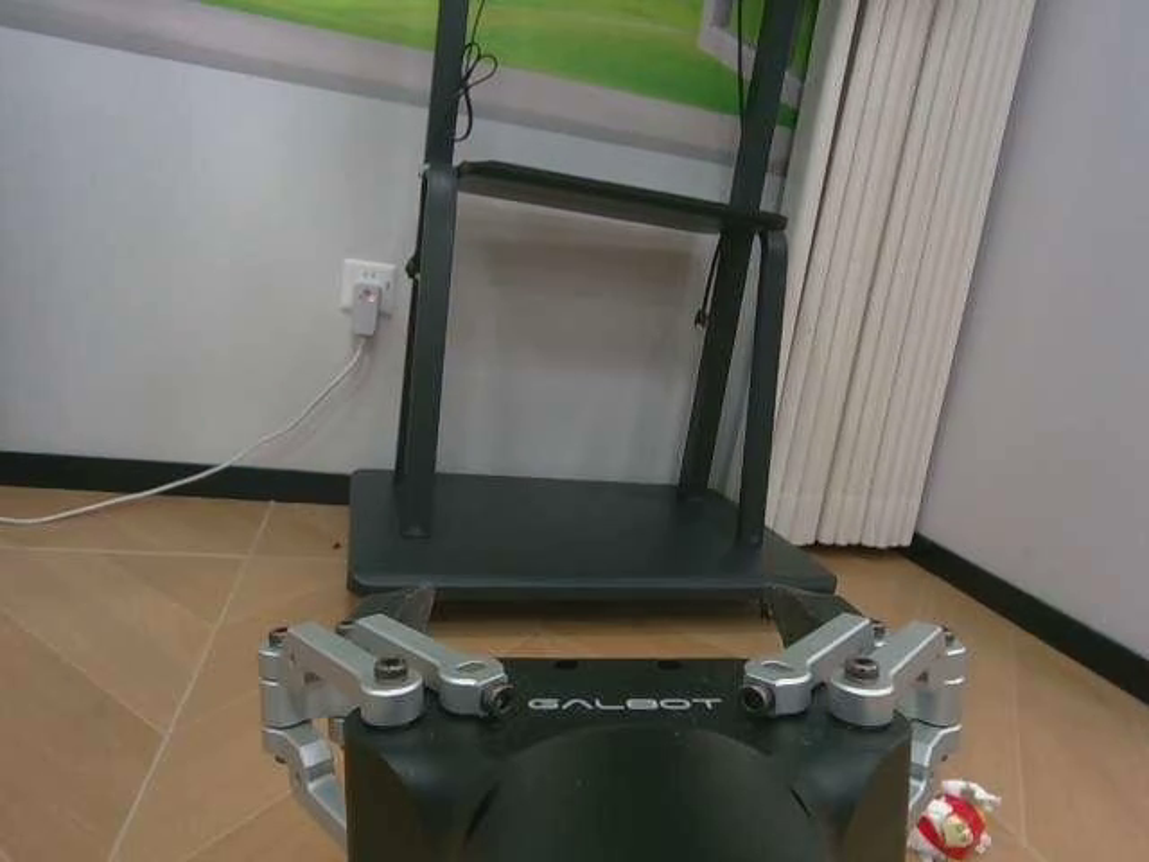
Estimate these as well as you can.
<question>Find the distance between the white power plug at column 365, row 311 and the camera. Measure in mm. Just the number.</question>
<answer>1168</answer>
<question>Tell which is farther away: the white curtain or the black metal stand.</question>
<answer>white curtain</answer>
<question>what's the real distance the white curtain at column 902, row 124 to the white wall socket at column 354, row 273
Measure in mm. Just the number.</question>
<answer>962</answer>
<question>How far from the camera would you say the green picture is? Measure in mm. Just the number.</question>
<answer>1203</answer>
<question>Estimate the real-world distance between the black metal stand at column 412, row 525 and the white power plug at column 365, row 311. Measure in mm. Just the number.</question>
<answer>412</answer>
